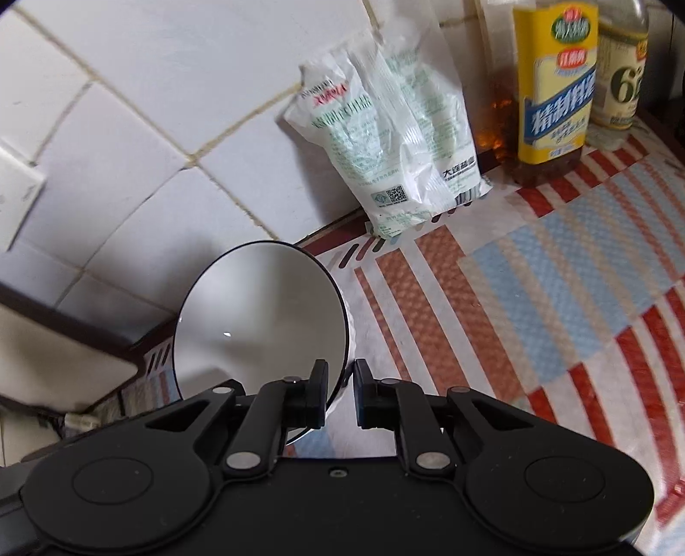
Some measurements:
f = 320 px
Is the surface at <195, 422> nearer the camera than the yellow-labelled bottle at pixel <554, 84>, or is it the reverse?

the surface at <195, 422>

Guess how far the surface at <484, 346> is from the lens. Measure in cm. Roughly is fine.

20 centimeters

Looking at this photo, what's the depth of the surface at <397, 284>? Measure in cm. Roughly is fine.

24 centimeters

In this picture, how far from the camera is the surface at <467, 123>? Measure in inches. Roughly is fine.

8 inches

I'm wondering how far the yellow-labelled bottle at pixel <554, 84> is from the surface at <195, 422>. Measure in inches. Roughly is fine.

9 inches

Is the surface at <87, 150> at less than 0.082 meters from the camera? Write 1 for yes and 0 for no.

0

